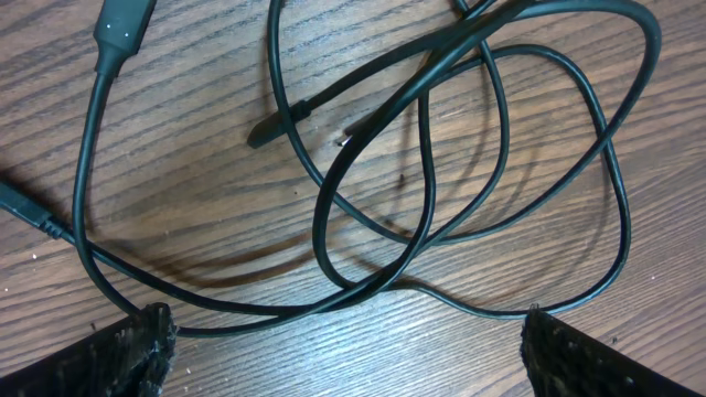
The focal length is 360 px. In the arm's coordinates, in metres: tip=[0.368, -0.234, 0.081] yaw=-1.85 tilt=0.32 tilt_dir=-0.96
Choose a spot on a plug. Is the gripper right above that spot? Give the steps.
Plug: pixel (124, 20)
Spot straight below the gripper: (316, 231)
Gap right in the image ≈ -0.073 m
Gap up in the image ≈ 0.090 m
Image right, in the arm's axes = (cos(yaw), sin(yaw)) = (cos(-1.85), sin(-1.85)) = (-0.276, -0.961)
Image up, in the arm's axes = (-sin(yaw), cos(yaw)) = (0.961, -0.276)
Move = gap right × image right + gap up × image up = -0.073 × (-0.276, -0.961) + 0.090 × (0.961, -0.276) = (0.107, 0.045) m
Target = tip + move = (0.368, -0.234) + (0.107, 0.045) = (0.475, -0.189) m
Length of the move = √(0.107² + 0.045²) = 0.116 m
Lined up (within 0.02 m)? 0.116 ≥ 0.02, so no
